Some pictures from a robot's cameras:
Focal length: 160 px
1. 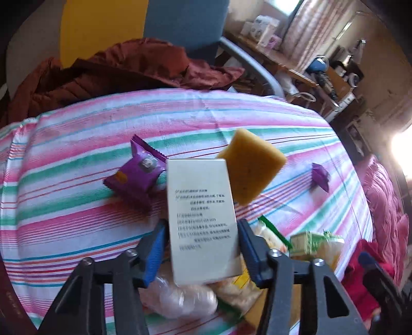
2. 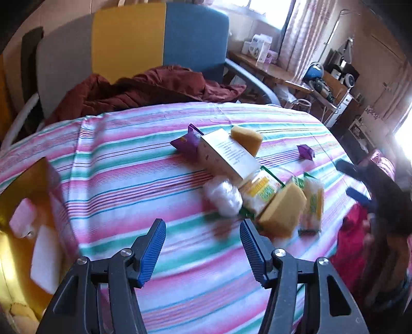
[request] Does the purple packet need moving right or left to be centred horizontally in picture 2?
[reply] Left.
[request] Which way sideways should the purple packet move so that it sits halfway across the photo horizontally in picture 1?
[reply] Right.
